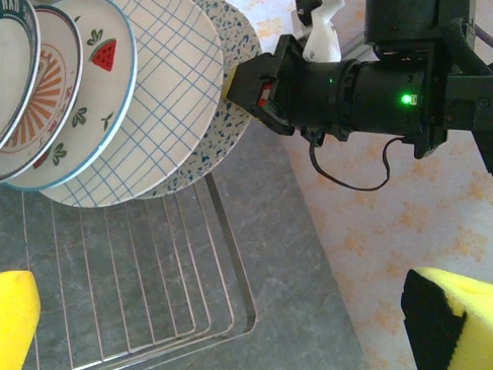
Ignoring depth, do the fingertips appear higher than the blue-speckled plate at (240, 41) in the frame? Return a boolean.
false

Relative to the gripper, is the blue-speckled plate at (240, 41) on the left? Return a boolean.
false

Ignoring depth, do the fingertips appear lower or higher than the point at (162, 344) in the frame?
higher

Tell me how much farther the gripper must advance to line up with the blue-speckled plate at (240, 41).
36.0cm

